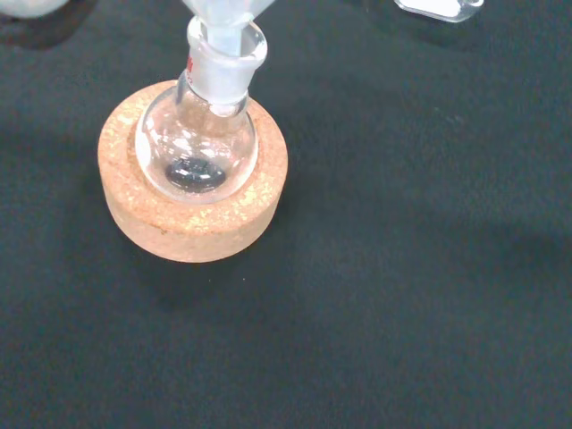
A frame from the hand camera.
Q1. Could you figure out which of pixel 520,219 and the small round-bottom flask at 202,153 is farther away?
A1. Between pixel 520,219 and the small round-bottom flask at 202,153, the more distant from the lens is pixel 520,219.

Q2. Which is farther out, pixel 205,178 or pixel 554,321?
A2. Of pixel 205,178 and pixel 554,321, the one sitting further away is pixel 554,321.

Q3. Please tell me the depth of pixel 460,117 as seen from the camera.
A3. The distance between the lens and pixel 460,117 is 307 mm.

